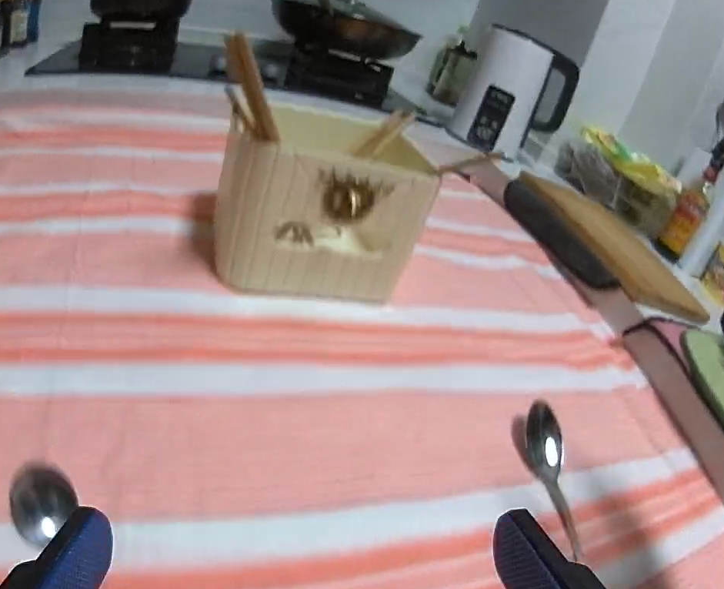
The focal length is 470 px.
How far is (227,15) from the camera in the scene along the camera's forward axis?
1041 mm

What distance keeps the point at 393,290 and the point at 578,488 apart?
0.759 ft

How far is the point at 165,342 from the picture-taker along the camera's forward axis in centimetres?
29.9

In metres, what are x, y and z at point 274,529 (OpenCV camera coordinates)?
(-0.044, 0.120, 0.220)

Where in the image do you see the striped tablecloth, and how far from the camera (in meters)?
(228, 409), 0.273 meters

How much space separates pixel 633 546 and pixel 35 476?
0.41 metres

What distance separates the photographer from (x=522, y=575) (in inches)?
3.50

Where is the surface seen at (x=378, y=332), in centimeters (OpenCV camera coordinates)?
(1.4, 3.1, 38.6)

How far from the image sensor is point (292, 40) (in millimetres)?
1127

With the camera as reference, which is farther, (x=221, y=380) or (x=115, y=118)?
(x=115, y=118)

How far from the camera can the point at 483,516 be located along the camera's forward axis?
0.891 feet

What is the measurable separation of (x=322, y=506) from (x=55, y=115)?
0.61m

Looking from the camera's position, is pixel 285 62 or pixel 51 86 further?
pixel 285 62

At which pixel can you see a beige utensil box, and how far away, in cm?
[324, 216], 34.8 cm

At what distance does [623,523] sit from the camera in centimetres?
30.6

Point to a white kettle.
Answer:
[516,85]

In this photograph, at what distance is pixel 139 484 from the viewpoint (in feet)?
0.70

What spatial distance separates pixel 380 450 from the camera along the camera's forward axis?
287 mm

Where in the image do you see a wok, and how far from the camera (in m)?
(343, 24), 0.785 m

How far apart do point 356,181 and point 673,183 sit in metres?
0.80

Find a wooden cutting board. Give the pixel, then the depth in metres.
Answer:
(612, 247), 0.593 metres

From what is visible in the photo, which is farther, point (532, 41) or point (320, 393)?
point (532, 41)
